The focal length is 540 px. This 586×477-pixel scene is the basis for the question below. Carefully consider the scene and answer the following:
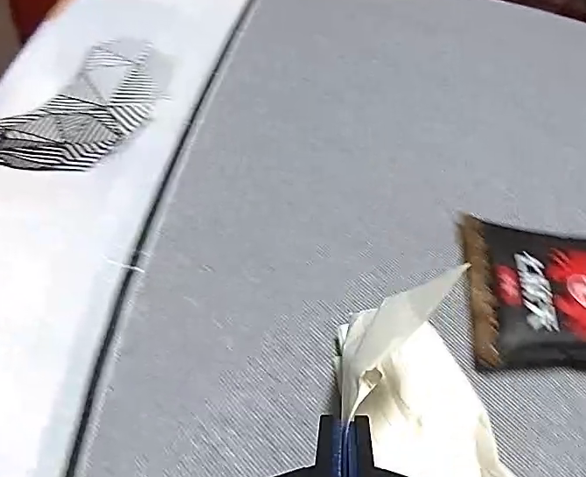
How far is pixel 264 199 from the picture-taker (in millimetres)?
225

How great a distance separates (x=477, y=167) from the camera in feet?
0.818

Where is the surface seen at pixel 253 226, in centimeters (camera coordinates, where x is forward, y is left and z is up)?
(21.5, 1.6, 0.5)

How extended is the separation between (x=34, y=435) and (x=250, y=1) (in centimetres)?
32.3

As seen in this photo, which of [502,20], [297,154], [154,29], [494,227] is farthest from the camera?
[502,20]

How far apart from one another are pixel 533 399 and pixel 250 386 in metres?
0.097

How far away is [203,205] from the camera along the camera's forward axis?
221mm

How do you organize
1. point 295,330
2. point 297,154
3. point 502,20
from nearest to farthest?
point 295,330, point 297,154, point 502,20

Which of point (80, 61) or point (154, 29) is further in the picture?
point (154, 29)

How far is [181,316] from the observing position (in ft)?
0.603

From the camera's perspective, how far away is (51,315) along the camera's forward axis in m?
0.180

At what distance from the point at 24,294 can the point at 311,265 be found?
110mm

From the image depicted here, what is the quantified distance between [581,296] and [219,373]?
140mm

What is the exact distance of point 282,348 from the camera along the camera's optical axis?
0.581 ft

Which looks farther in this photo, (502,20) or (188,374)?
(502,20)

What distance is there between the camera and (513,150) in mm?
262

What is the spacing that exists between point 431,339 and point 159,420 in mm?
87

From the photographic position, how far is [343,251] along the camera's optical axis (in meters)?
0.207

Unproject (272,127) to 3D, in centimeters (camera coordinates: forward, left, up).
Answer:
(26.0, 1.0, 5.4)

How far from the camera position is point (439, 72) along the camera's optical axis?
1.024 feet

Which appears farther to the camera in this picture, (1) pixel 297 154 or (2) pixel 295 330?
(1) pixel 297 154

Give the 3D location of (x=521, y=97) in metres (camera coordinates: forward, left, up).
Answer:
(0.301, -0.137, 0.089)

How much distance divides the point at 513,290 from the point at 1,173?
23.0 centimetres
